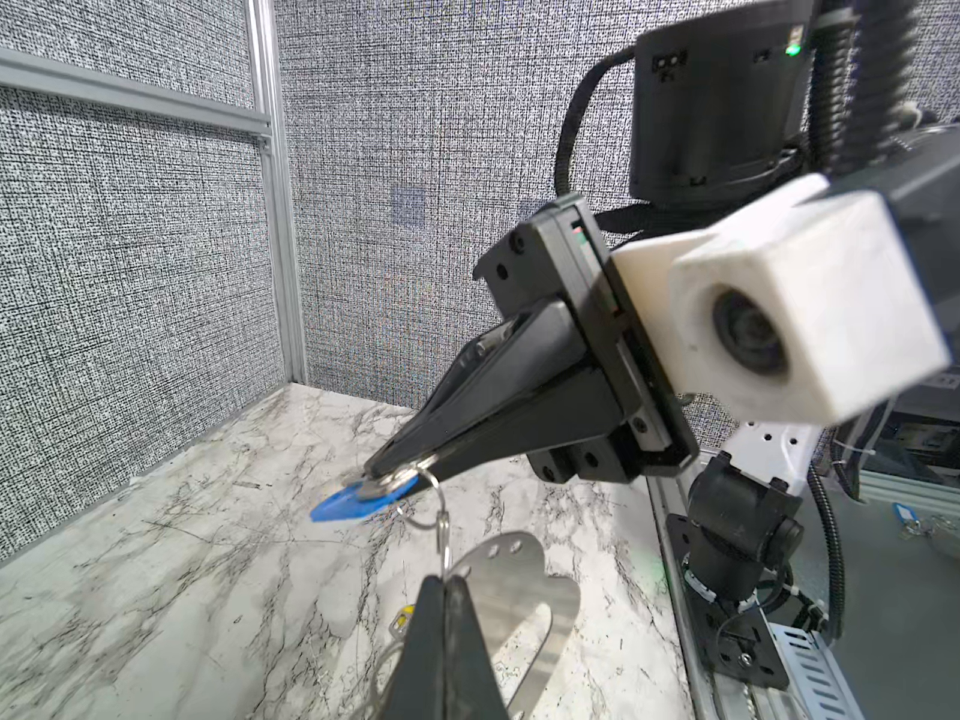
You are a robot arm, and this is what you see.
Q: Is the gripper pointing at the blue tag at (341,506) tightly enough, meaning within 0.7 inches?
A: No
